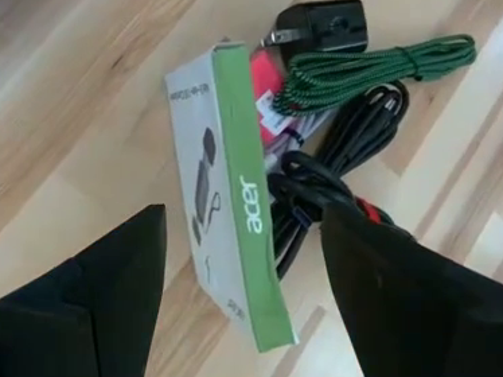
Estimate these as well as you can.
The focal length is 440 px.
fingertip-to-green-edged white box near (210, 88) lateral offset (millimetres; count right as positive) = -10
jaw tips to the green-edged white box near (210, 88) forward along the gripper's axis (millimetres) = 63
